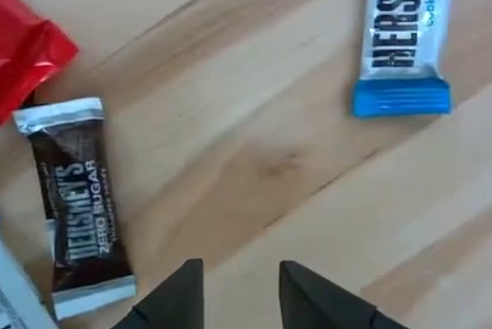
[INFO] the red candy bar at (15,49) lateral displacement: left: 0.07 meters
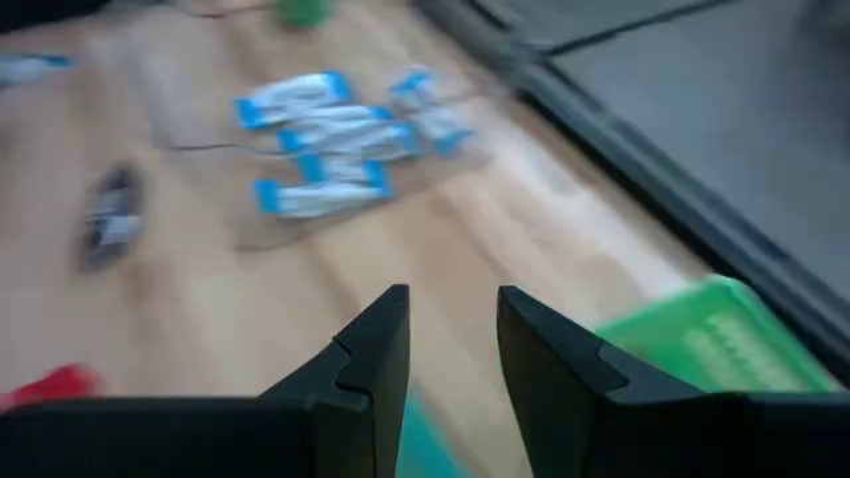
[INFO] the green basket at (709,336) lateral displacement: right: 0.15 meters
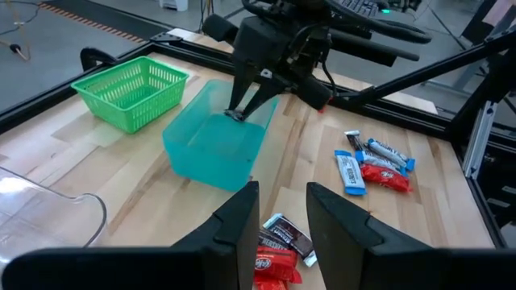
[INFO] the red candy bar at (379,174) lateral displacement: right: 0.18 meters
